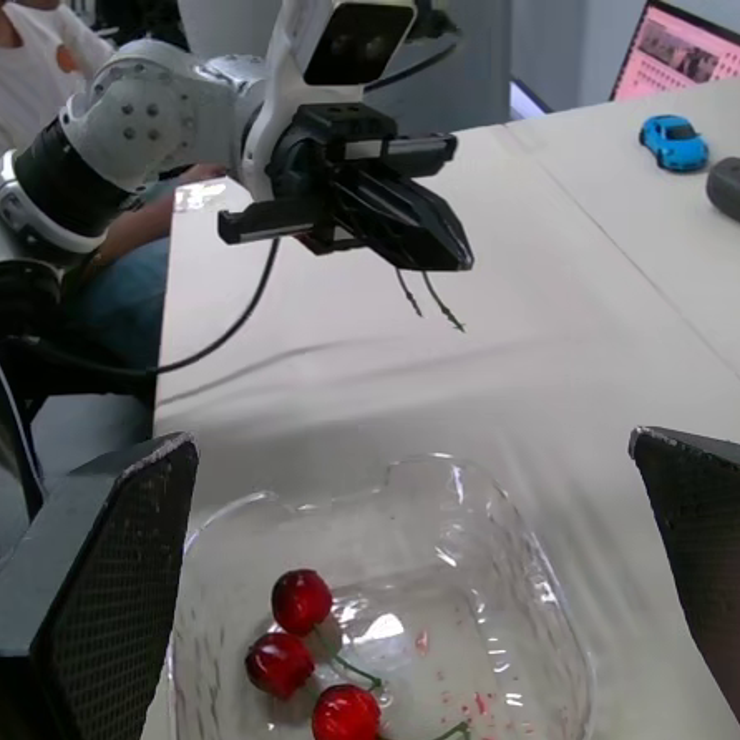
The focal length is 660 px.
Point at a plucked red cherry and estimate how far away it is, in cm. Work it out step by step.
Location: (345, 720)
Edges: (312, 716), (377, 729)
Size in the image = sqrt((377 - 312)**2 + (729 - 716)**2) = 66 px
True size ~ 2.8 cm
Distance from the camera = focal length * true size / size in the image = 660 * 2.8 / 66 = 28.0 cm
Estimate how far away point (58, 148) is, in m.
0.33
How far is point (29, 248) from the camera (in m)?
0.36
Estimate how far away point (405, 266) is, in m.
0.27
